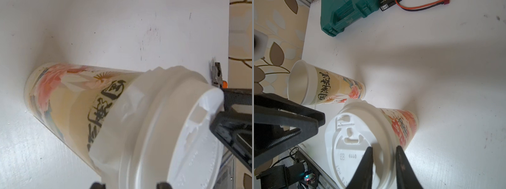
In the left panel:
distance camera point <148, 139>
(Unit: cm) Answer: ~11.6 cm
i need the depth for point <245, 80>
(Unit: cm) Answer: ~62.6 cm
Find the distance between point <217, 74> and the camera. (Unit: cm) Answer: ~51.2 cm
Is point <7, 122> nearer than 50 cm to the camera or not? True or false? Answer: True
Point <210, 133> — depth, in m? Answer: ~0.155 m
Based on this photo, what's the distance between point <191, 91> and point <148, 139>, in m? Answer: ~0.035 m
